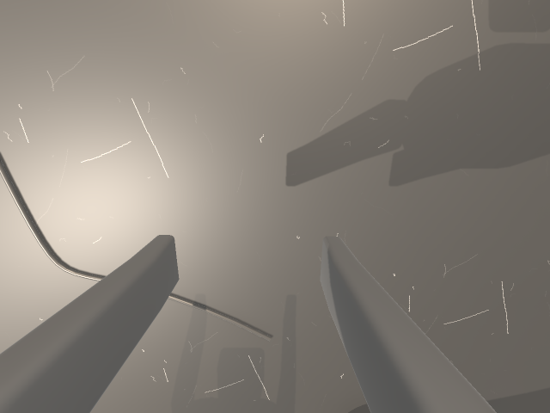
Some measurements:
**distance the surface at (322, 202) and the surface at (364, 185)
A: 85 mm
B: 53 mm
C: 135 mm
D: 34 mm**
D: 34 mm

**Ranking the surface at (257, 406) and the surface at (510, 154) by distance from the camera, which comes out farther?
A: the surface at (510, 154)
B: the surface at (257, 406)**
B: the surface at (257, 406)

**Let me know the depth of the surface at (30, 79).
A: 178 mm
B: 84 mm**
A: 178 mm

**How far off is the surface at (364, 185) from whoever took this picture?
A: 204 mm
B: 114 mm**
A: 204 mm

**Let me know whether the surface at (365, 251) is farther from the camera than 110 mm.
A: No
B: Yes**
B: Yes

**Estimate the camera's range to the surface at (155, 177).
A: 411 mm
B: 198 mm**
B: 198 mm

